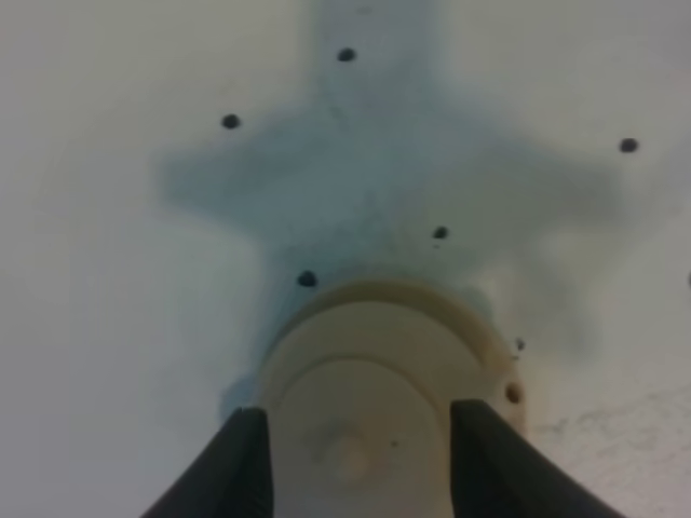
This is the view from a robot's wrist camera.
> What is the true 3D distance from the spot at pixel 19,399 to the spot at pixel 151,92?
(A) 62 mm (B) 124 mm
(B) 124 mm
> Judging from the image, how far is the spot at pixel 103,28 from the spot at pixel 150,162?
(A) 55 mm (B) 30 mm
(A) 55 mm
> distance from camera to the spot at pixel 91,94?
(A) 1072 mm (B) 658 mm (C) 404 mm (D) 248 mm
(D) 248 mm
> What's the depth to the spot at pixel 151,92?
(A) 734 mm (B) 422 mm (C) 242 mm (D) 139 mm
(C) 242 mm
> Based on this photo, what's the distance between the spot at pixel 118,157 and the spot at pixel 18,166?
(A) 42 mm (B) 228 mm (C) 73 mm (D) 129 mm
(A) 42 mm
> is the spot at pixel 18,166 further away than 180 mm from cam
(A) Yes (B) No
(A) Yes
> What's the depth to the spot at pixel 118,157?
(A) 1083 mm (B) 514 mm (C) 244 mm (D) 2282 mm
(C) 244 mm
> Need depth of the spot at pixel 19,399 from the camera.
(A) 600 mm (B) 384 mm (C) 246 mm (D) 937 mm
(C) 246 mm
